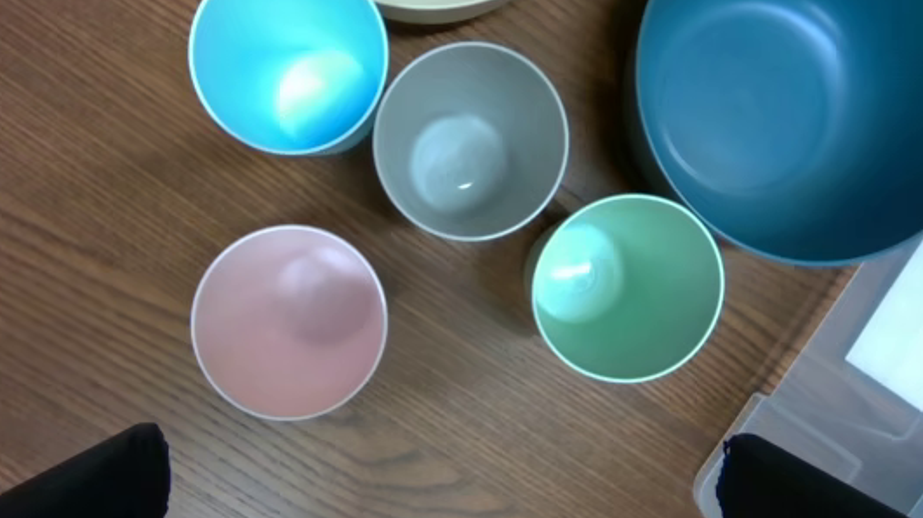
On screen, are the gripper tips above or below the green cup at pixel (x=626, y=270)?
The gripper tips appear below the green cup at pixel (x=626, y=270) in the photo.
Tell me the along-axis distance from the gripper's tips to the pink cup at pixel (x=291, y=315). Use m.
Approximately 0.179 metres.
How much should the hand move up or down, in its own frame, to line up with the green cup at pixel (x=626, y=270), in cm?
In the end effector's frame, the vertical correction needed to align with the green cup at pixel (x=626, y=270) is 6.9 centimetres down.
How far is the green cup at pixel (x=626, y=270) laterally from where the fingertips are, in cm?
9.5 centimetres to the right to line up with the green cup at pixel (x=626, y=270).
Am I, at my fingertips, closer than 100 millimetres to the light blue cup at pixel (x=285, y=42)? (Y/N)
N.
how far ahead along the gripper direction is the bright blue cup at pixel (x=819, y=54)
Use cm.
About 25.3 centimetres along the axis.
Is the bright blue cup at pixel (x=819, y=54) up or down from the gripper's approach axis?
In the gripper frame, the vertical direction toward the bright blue cup at pixel (x=819, y=54) is up.
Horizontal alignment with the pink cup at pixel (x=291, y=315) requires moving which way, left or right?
I'm going with left.
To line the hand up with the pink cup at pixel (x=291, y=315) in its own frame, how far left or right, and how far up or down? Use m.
To center the pink cup at pixel (x=291, y=315) on the tool axis, the gripper moves 0.083 metres to the left and 0.086 metres down.
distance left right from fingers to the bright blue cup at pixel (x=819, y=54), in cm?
Looks like 20.2 centimetres to the right.
